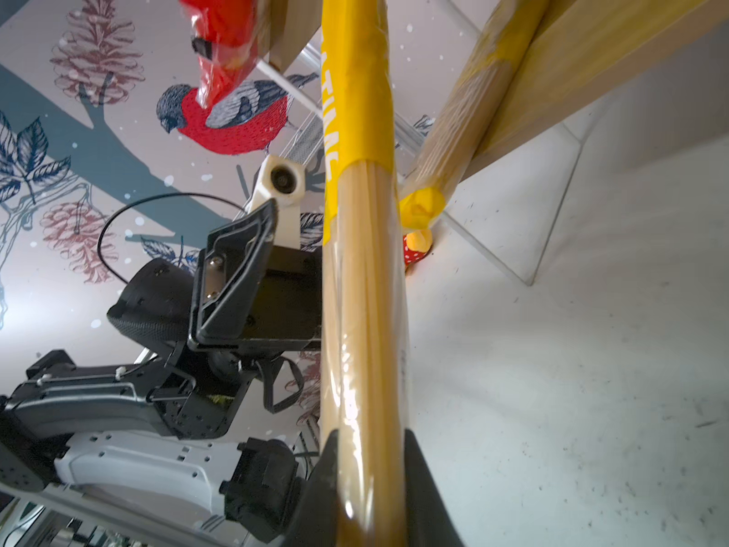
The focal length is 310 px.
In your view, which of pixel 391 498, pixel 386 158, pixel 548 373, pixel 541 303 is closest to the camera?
pixel 391 498

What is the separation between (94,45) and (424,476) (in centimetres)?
98.6

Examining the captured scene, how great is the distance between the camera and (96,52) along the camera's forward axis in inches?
26.45

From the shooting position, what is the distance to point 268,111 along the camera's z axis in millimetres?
779

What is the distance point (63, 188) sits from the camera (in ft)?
2.086

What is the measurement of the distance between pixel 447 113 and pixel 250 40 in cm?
16.6

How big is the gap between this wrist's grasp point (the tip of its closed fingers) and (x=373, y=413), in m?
0.031

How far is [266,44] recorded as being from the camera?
0.768 feet

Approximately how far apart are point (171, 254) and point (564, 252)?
2.418 ft

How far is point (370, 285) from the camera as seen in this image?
78 mm

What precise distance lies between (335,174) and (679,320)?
0.258 meters

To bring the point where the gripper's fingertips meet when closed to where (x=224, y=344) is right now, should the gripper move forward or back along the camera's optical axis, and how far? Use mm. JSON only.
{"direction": "forward", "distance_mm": 95}

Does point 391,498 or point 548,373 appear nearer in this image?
point 391,498

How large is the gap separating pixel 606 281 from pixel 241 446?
44.3 cm

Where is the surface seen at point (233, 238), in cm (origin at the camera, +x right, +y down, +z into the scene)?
(-7.6, -1.9, 18.1)

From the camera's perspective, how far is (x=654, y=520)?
0.551ft

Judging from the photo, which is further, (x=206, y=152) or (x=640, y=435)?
(x=206, y=152)

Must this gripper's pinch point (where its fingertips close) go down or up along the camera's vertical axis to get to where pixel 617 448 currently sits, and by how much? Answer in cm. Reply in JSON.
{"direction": "down", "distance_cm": 5.8}

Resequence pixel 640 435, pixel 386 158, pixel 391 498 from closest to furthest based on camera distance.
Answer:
pixel 391 498 → pixel 386 158 → pixel 640 435

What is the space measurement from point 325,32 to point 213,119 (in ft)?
2.535

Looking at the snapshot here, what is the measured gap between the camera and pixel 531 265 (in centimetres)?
35.8

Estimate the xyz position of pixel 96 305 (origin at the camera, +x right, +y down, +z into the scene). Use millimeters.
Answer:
(-543, 61, 638)

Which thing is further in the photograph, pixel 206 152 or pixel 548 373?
pixel 206 152

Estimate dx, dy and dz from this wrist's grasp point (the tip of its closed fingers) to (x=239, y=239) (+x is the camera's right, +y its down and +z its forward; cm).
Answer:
(-7.4, -6.7, 8.5)

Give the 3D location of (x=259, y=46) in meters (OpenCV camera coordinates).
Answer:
(-0.076, -0.155, 0.224)

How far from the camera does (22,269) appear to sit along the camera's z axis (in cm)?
60.6

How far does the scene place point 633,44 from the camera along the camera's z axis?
13.4 centimetres
